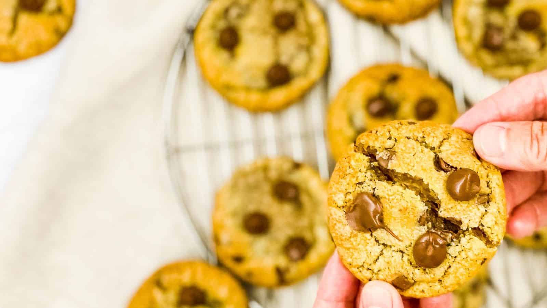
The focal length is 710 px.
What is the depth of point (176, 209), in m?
0.42
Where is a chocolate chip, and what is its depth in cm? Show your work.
Pixel: (367, 214)
Edges: (353, 201), (400, 240)
Apparent size = √((400 - 353)² + (240 - 201)²) = 61 px
Actual size ≈ 2.5 cm
Depth = focal length · actual size / apparent size = 710 · 2.5 / 61 = 29.1 cm
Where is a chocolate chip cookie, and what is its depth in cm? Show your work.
Pixel: (415, 207)
Edges: (336, 165), (495, 250)
Apparent size = √((495 - 336)² + (250 - 165)²) = 180 px
Actual size ≈ 7.4 cm
Depth = focal length · actual size / apparent size = 710 · 7.4 / 180 = 29.2 cm
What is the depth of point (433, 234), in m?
0.29
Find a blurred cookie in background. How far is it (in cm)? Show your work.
Pixel: (385, 103)
Edges: (327, 118), (447, 86)
Apparent size = √((447 - 327)² + (118 - 86)²) = 124 px
Actual size ≈ 6.9 cm
Depth = focal length · actual size / apparent size = 710 · 6.9 / 124 = 39.5 cm
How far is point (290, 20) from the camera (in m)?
0.41
